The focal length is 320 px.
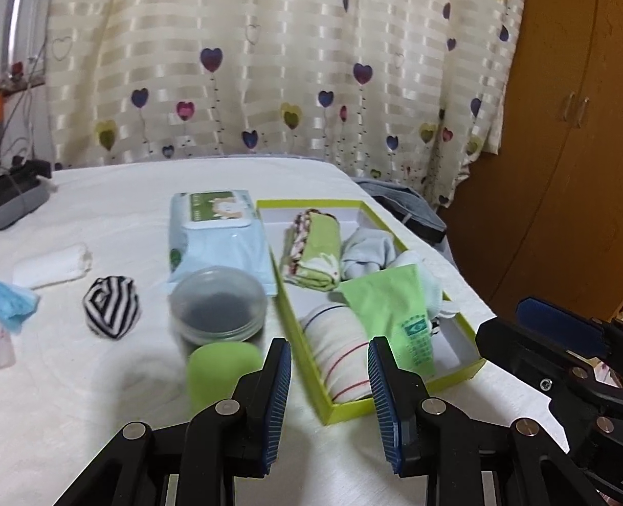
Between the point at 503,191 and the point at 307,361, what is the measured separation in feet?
3.25

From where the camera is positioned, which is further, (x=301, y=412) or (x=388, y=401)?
(x=301, y=412)

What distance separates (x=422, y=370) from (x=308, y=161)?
500 mm

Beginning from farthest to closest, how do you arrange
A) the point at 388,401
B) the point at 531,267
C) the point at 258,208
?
the point at 531,267, the point at 258,208, the point at 388,401

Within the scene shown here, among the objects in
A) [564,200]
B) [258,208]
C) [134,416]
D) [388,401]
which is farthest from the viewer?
[564,200]

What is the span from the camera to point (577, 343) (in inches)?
4.48

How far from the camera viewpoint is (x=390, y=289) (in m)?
0.25

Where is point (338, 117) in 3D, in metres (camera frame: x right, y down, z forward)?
(0.072, -0.383, 0.834)

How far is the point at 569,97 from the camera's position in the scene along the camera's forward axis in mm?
608

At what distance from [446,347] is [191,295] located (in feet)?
0.76

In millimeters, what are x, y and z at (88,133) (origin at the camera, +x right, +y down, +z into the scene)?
(-500, -270, 537)

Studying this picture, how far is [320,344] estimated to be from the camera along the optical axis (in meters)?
0.21

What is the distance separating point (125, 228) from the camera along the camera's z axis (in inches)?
13.96

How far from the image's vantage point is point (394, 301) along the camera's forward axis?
0.25m

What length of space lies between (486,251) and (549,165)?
393mm

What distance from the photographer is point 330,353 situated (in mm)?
203

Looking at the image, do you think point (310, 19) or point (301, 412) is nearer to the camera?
point (301, 412)

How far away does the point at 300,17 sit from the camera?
2.011 feet

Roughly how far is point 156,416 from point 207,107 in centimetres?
72.0

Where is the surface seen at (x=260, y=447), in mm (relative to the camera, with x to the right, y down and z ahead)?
(-13, 49, 67)

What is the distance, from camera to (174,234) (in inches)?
11.27

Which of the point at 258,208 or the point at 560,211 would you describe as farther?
the point at 560,211

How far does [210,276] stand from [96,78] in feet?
2.06
